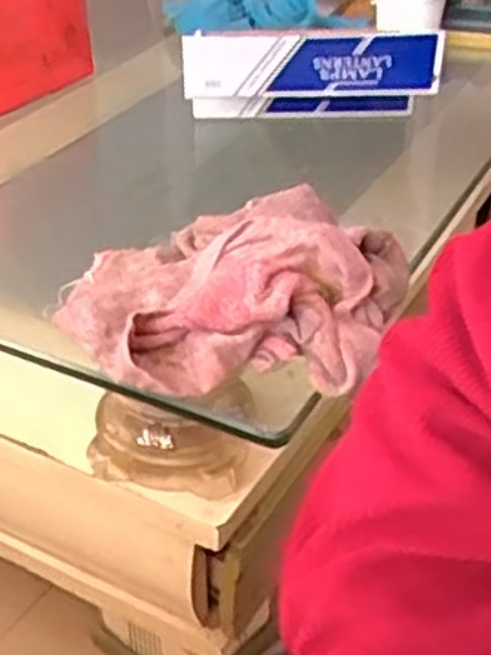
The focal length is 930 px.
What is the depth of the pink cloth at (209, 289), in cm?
55.1
